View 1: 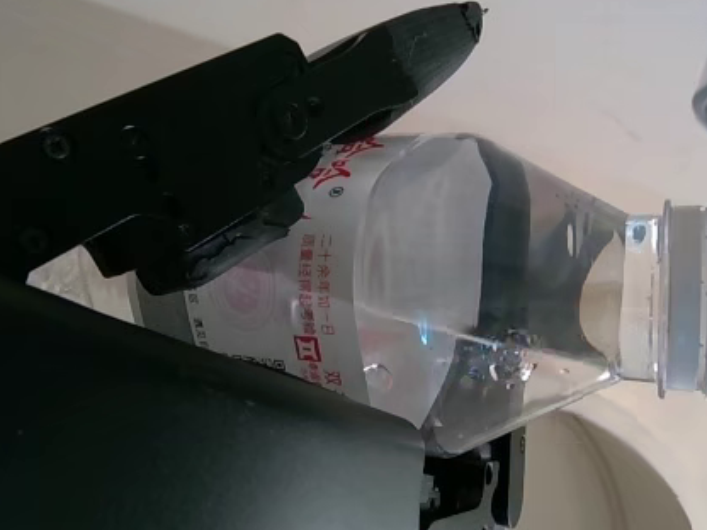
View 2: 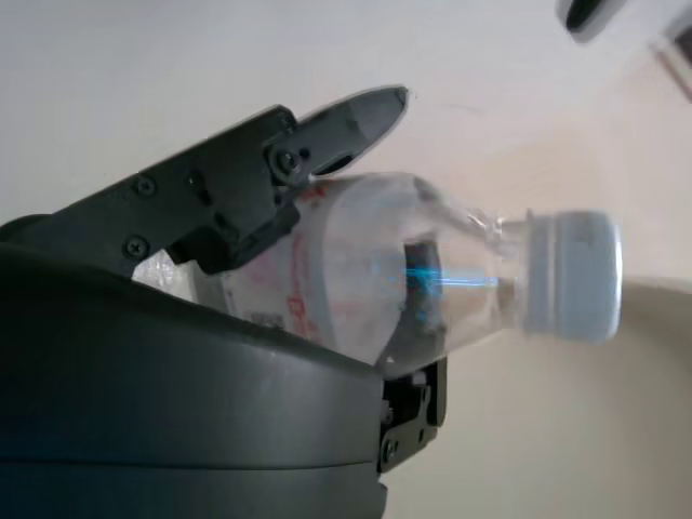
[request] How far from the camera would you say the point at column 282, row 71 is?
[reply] 31.3 centimetres
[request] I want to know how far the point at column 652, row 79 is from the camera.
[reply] 67.5 centimetres
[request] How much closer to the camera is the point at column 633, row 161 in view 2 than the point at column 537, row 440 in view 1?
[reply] 12.2 centimetres
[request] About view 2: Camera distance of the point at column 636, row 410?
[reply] 75.5 centimetres
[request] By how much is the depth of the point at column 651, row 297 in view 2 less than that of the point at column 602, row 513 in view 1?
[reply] 13.1 centimetres
